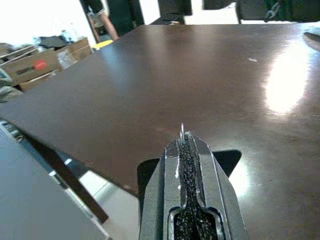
Need the closer of pixel (276,208) and pixel (238,66) to the camera. Tell me briefly.
Pixel (276,208) is closer.

how far apart pixel (276,208) and pixel (77,163)
[cm] A rough figure will do. Tell me briefly.
I get 28 centimetres.

Checking: how far is pixel (251,172) from pixel (238,66)? [cm] A rough figure will do. Tell me briefly.
About 27 centimetres apart.

In terms of depth, which comes first from the camera: pixel (211,197) or pixel (45,132)? Tell me briefly.
Pixel (211,197) is closer to the camera.

Find the distance between pixel (251,172) and the camera. [cm] A rough figure will do. Tell me briefly.
Roughly 23 centimetres.

Say whether pixel (164,197) is located less than 9.6 centimetres from the camera that shot this.
yes

